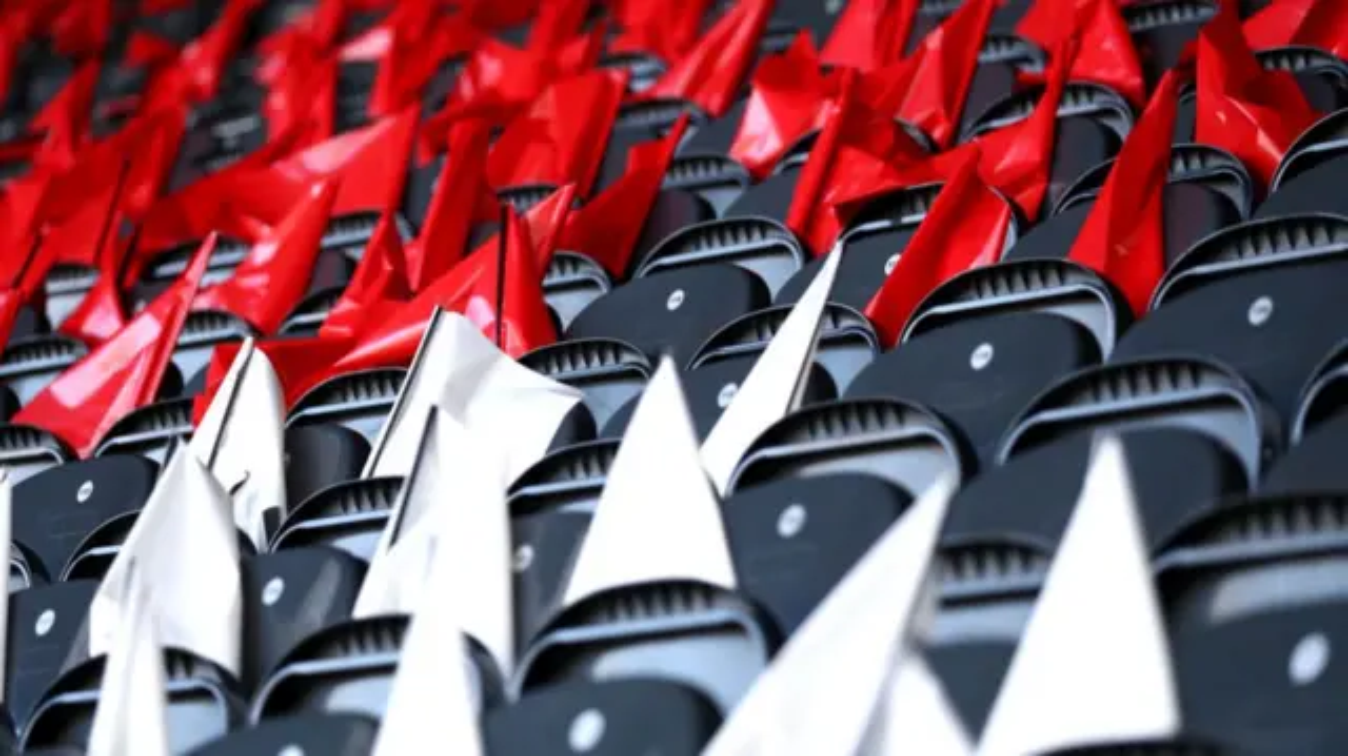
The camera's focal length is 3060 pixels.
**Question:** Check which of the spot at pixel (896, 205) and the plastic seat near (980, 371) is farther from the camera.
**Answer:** the spot at pixel (896, 205)

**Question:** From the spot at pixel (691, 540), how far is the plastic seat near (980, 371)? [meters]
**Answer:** 0.64 m

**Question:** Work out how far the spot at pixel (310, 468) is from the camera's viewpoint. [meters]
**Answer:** 5.61 m

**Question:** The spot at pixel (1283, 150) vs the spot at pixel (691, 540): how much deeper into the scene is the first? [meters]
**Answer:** 1.11 m

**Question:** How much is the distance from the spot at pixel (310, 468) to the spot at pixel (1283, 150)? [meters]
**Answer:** 1.90 m

